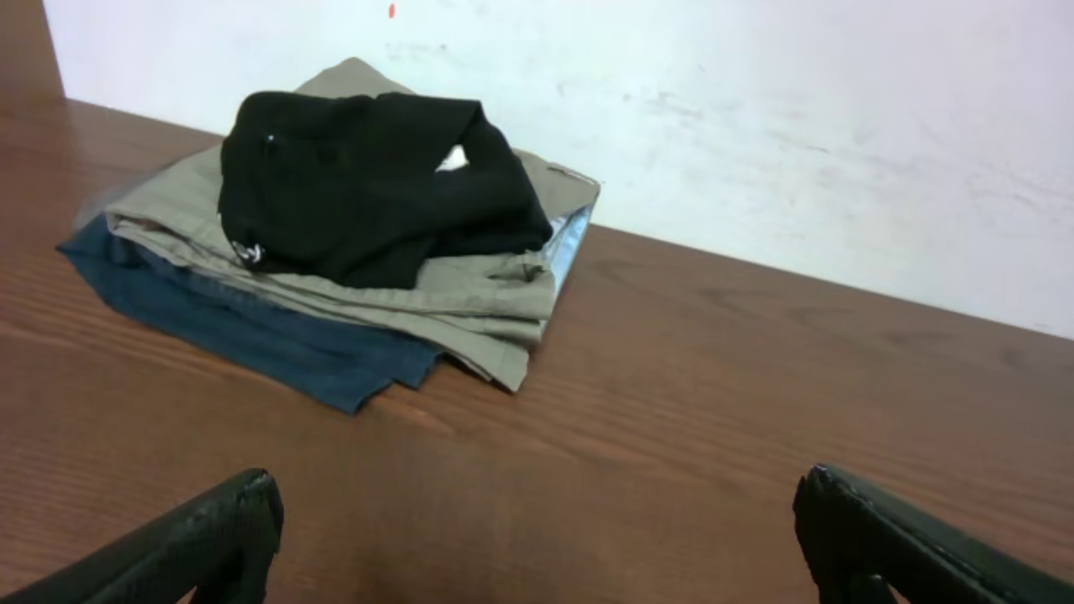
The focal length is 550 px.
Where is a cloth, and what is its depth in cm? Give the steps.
Location: (344, 207)
Edge pixels: (220, 190), (532, 190)
Apparent size = 532 - 220 = 312 px
Actual size: about 20.0 cm
Depth = focal length * actual size / apparent size = 550 * 20.0 / 312 = 35.3 cm
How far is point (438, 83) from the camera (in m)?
0.545
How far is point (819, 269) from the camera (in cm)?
61.7
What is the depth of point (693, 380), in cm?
41.3
